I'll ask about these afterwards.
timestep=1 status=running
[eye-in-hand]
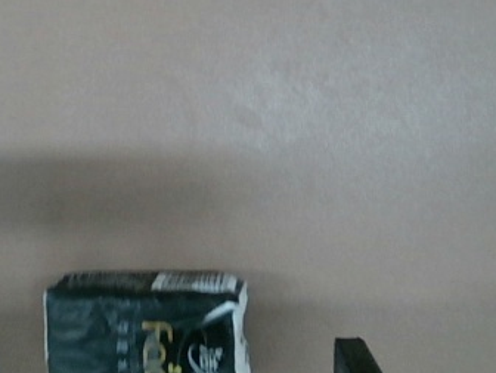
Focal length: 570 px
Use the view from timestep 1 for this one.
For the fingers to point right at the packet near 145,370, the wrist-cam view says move down.
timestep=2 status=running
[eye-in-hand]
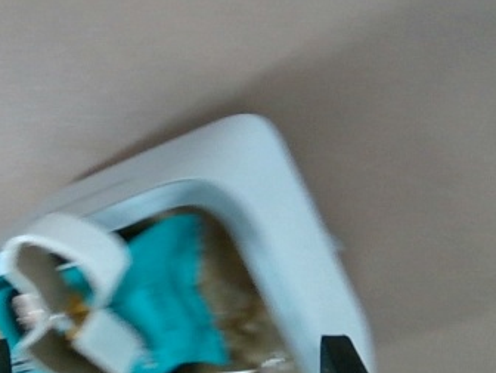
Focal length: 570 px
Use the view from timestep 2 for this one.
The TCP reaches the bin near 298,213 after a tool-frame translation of 5.3 centimeters right, 1.9 centimeters up and 8.7 centimeters forward.
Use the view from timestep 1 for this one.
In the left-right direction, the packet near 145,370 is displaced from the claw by 1.0 centimeters left.
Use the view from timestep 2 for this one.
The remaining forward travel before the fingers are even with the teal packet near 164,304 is 4.2 centimeters.
